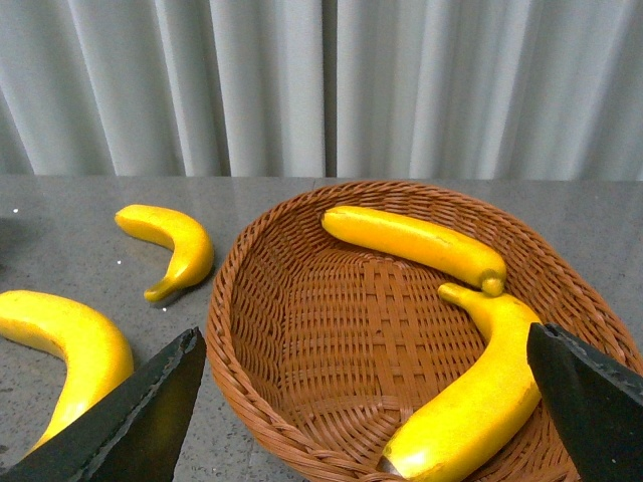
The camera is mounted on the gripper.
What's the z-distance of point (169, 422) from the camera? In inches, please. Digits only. 3.2
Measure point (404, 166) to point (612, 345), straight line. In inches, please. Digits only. 18.8
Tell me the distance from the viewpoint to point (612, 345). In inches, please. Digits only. 8.8
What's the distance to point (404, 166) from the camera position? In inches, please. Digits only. 26.1
